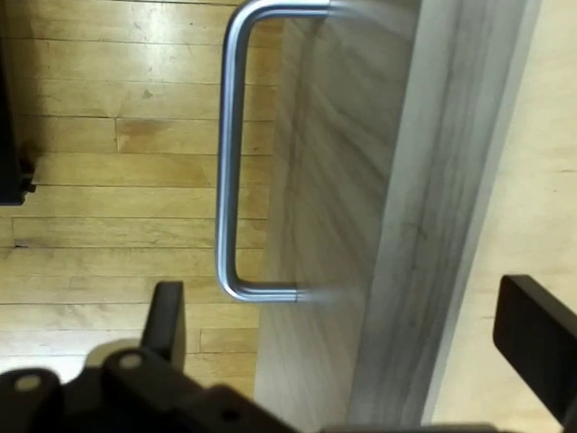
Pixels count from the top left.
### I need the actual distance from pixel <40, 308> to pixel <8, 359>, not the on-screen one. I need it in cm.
~14.2 centimetres

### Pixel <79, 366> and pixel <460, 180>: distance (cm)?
116.8 centimetres

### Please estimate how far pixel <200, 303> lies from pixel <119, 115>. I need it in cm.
roughly 39.5 centimetres

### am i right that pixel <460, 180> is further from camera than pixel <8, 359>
no

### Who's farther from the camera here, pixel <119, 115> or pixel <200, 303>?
Pixel <200, 303> is the farther one.

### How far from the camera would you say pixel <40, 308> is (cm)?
That's 108.0 centimetres.

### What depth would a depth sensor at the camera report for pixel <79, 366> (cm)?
Roughly 115.1 centimetres from the viewpoint.

